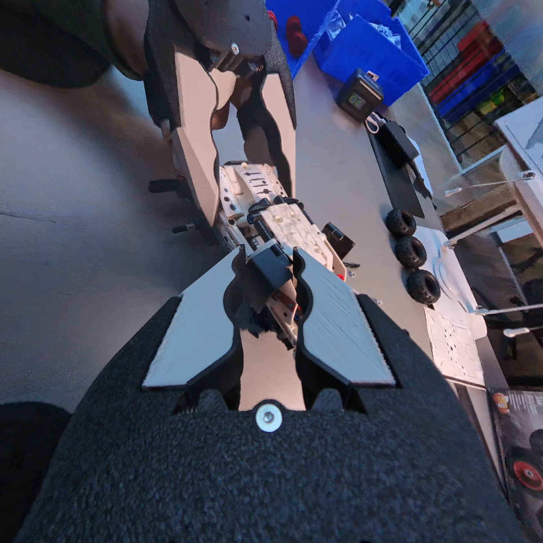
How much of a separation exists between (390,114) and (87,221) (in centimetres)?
76.2

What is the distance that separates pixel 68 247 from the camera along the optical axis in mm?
170

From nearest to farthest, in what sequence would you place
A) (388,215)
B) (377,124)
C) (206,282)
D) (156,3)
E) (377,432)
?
(377,432)
(206,282)
(156,3)
(388,215)
(377,124)

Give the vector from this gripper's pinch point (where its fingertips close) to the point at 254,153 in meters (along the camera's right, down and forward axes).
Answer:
(-0.016, -0.098, 0.064)

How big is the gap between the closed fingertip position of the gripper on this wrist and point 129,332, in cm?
12.3

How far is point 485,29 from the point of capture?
10.822 feet

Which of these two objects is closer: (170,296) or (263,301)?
(263,301)

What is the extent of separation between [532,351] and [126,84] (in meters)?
3.47

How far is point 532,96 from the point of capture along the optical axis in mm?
3023

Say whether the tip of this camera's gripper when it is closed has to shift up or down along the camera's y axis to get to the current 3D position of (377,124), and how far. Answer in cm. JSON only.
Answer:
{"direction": "up", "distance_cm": 31.7}

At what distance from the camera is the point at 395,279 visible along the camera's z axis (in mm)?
361

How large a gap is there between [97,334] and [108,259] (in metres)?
0.06

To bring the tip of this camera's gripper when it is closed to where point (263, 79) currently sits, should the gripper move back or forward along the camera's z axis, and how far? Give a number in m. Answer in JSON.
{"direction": "forward", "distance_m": 0.019}

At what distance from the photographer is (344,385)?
6.3cm

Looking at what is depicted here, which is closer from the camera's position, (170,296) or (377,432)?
(377,432)

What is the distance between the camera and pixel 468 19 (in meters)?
3.50

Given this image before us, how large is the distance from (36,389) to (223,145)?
0.28 m

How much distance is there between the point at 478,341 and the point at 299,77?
1.976ft

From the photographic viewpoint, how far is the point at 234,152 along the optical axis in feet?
0.94

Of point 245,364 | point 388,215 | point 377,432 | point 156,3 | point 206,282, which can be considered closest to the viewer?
point 377,432

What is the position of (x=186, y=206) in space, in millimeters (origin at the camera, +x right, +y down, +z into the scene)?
(-85, -66, 229)

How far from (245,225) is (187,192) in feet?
0.23

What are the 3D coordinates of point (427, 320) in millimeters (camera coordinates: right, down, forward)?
(247, 78, 361)

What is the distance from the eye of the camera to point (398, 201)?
463 mm

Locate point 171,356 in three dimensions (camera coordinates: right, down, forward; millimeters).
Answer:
(-31, 26, 70)

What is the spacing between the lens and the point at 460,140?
3.67 metres
